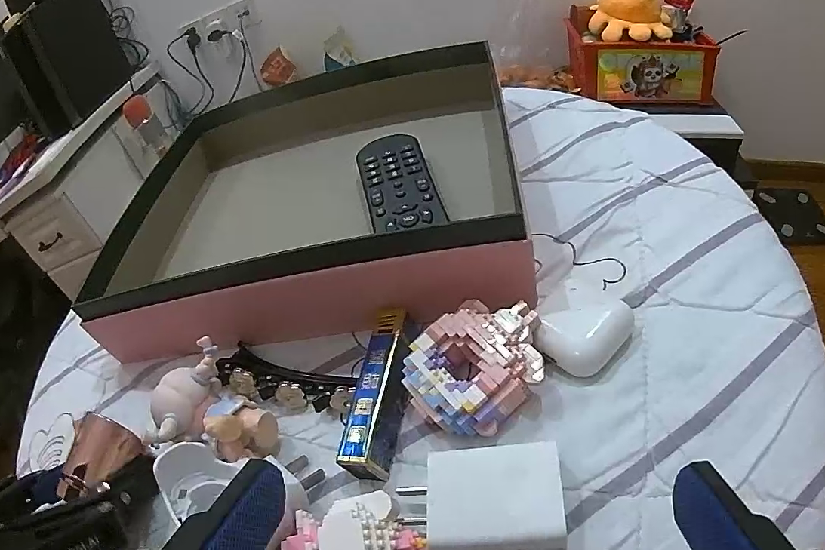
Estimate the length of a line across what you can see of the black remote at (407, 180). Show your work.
Physical size ≈ 4.3 cm
Opposite edges: (363, 192), (431, 175)
Size in pixels = √((431 − 363)² + (192 − 175)²) = 70 px
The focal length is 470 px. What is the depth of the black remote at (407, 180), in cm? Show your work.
Distance = focal length × physical size / size in pixels = 470 × 4.3 / 70 = 28.9 cm
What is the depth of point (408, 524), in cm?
16.7
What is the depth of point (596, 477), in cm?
17.4
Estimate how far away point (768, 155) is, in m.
1.24
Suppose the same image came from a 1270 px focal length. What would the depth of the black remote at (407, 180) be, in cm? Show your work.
Distance = focal length × physical size / size in pixels = 1270 × 4.3 / 70 = 78.0 cm
